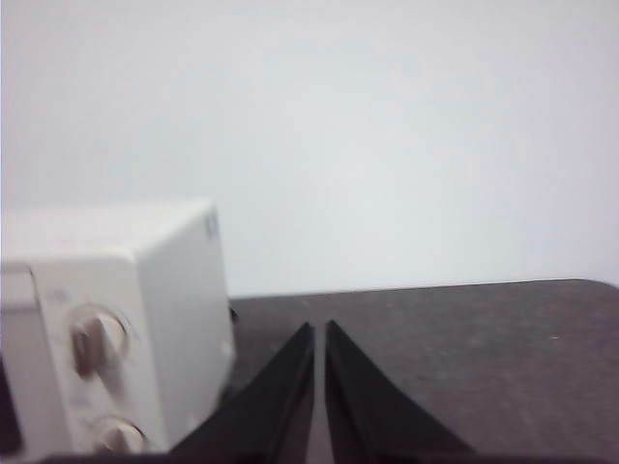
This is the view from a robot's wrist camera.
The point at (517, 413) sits 41.5 cm from the camera.
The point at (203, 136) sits 69.3 cm from the camera.
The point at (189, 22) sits 65.2 cm from the camera.
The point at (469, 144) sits 70.0 cm from the camera.
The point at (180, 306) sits 32.6 cm from the camera.
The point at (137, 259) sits 26.3 cm from the camera.
